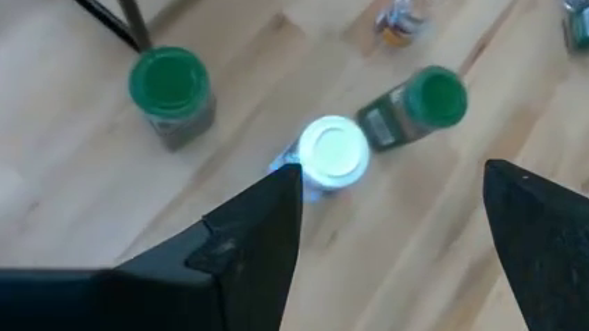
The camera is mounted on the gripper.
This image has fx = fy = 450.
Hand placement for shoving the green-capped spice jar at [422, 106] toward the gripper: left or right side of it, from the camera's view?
right
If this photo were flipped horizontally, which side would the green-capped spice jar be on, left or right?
left
